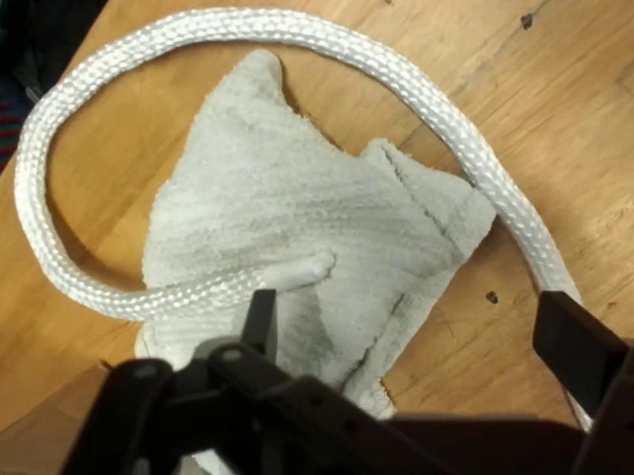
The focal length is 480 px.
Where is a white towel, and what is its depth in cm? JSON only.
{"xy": [288, 212], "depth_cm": 18.1}
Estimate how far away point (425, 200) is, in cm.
19.3
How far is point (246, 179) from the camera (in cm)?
18.0
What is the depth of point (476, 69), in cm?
19.5
